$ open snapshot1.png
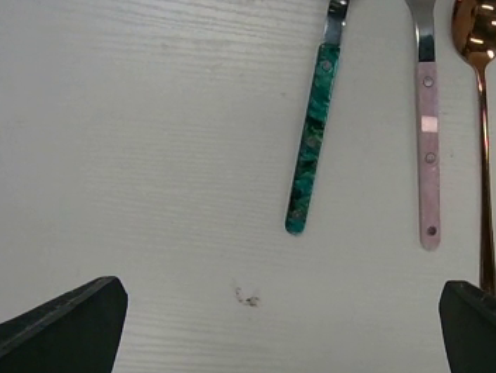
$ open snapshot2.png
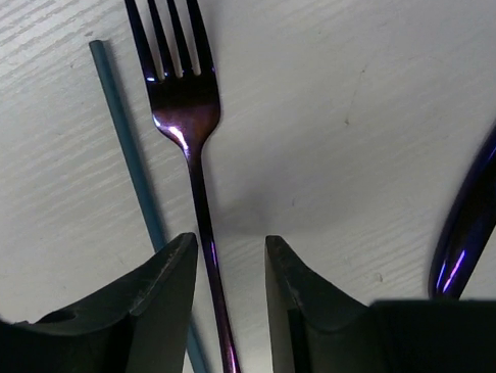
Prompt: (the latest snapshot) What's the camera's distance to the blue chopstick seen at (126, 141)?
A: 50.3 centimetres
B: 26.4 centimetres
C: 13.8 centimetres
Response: C

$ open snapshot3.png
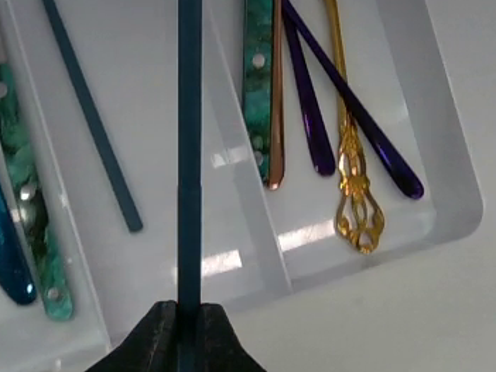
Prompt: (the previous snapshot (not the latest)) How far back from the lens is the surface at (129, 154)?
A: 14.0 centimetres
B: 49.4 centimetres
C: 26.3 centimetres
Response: A

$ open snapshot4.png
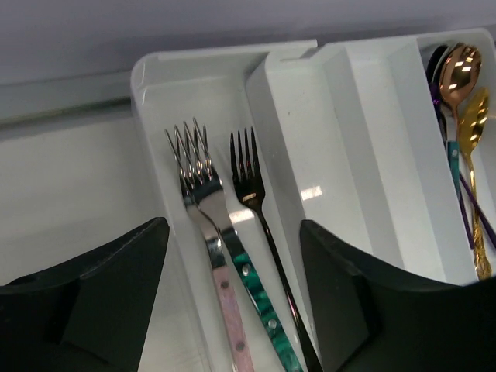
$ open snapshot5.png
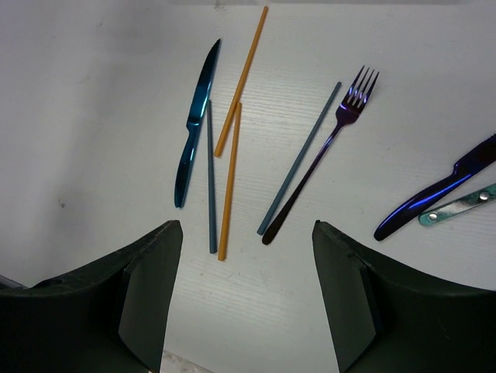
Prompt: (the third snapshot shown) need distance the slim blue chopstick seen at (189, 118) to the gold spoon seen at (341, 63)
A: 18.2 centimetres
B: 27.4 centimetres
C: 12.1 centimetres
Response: A

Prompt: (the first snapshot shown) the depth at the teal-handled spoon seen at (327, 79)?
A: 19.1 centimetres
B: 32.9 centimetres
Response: B

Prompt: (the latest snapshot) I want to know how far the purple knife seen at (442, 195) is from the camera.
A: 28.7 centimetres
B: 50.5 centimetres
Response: A

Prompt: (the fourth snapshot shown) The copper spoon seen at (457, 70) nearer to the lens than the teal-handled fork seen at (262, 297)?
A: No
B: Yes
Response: A

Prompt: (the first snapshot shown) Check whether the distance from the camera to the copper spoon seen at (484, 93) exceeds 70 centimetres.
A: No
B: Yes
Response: A

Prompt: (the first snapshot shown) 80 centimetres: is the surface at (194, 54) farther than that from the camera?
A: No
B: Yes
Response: A

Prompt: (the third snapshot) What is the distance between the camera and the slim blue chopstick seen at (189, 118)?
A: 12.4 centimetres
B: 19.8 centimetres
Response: A

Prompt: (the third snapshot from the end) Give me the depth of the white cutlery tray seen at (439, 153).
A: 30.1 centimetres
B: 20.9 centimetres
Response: A

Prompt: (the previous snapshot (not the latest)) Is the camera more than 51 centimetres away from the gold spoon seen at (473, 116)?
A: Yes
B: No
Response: B

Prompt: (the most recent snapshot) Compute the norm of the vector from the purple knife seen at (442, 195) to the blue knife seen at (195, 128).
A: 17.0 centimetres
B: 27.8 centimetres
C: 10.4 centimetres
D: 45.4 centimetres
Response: B

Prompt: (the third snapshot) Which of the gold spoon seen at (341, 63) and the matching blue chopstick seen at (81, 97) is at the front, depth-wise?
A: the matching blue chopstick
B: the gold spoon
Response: A

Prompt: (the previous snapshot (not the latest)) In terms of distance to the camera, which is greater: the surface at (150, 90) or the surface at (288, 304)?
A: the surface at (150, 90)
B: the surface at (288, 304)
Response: B

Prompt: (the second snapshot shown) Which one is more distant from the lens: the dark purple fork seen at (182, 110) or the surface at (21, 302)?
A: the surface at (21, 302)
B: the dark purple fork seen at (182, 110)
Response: A

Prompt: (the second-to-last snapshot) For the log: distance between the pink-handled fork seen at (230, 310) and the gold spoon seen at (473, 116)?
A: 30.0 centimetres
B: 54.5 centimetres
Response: A

